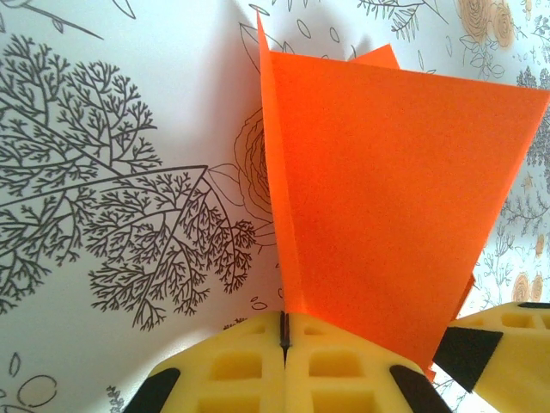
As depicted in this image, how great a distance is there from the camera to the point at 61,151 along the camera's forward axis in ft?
0.252

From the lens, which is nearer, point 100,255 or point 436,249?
point 100,255

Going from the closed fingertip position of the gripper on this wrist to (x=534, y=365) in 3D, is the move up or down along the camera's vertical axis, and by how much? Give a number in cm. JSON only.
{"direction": "down", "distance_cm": 2.1}

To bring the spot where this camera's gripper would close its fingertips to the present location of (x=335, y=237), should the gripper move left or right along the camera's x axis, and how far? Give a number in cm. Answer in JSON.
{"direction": "right", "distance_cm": 1.8}

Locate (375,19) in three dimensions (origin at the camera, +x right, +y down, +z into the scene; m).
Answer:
(0.042, -0.080, 0.141)

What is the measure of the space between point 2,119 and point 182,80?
0.043 meters

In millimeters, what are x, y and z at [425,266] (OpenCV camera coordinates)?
(51, 20, 114)

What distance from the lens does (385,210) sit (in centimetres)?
11.1

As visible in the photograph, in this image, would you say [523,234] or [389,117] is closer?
[389,117]

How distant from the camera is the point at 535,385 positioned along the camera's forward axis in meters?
0.116

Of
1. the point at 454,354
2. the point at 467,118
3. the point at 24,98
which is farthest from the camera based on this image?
the point at 454,354

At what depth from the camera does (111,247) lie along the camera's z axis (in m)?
0.084

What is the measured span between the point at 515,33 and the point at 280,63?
22.3 centimetres

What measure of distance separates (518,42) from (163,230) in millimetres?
279

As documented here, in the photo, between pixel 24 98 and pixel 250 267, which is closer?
pixel 24 98

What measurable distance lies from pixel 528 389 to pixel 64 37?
0.178 m

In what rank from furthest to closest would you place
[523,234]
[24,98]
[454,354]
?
[523,234] > [454,354] > [24,98]

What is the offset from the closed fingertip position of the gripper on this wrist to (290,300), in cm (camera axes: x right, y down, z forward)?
(0.3, -0.3, 1.9)

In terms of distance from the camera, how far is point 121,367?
87 millimetres

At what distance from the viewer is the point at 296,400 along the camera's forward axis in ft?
0.181

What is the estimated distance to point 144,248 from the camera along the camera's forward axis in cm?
8.9

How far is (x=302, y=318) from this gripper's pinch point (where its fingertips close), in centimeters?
1.2

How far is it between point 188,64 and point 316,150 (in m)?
0.046

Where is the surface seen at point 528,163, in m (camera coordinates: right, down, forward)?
(0.200, -0.034, 0.263)

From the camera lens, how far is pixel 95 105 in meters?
0.081

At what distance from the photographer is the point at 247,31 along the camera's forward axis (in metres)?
0.104

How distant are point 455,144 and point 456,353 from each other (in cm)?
8.0
